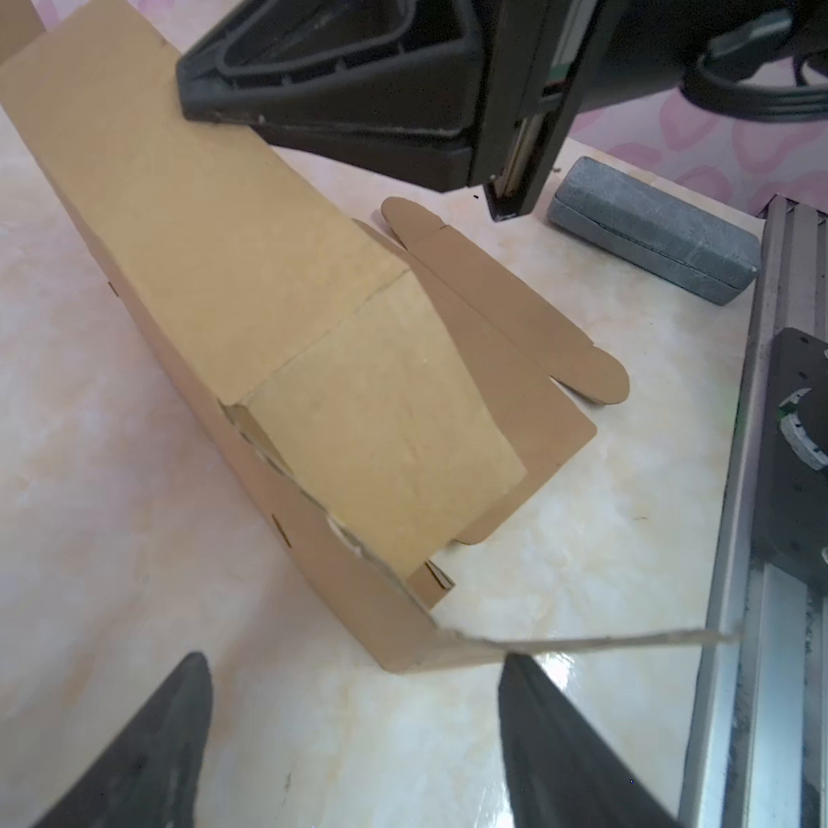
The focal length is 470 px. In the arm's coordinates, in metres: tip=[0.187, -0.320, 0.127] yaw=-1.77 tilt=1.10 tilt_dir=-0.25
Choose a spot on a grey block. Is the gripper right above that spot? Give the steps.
Grey block: pixel (663, 234)
Going straight down, the gripper lands at: (319, 731)
Error right in the picture ≈ 0.258 m
Error up in the picture ≈ 0.304 m
Picture right, in the arm's axes = (cos(yaw), sin(yaw)) = (cos(-1.77), sin(-1.77)) = (-0.198, -0.980)
Picture up, in the arm's axes = (-sin(yaw), cos(yaw)) = (0.980, -0.198)
Move = error right × picture right + error up × picture up = 0.258 × (-0.198, -0.980) + 0.304 × (0.980, -0.198) = (0.247, -0.313) m
Target = tip + move = (0.187, -0.320) + (0.247, -0.313) = (0.434, -0.633) m
Length of the move = √(0.247² + (-0.313)²) = 0.399 m
Lined up (within 0.02 m)? 0.399 ≥ 0.02, so no
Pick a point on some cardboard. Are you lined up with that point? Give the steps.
Cardboard: pixel (295, 332)
Going straight down, the gripper lands at: (319, 731)
Error right in the picture ≈ -0.014 m
Error up in the picture ≈ 0.056 m
Picture right, in the arm's axes = (cos(yaw), sin(yaw)) = (cos(-1.77), sin(-1.77)) = (-0.198, -0.980)
Picture up, in the arm's axes = (-sin(yaw), cos(yaw)) = (0.980, -0.198)
Move = error right × picture right + error up × picture up = -0.014 × (-0.198, -0.980) + 0.056 × (0.980, -0.198) = (0.058, 0.003) m
Target = tip + move = (0.187, -0.320) + (0.058, 0.003) = (0.245, -0.317) m
Length of the move = √(0.058² + 0.003²) = 0.058 m
Lined up (within 0.02 m)? 0.058 ≥ 0.02, so no
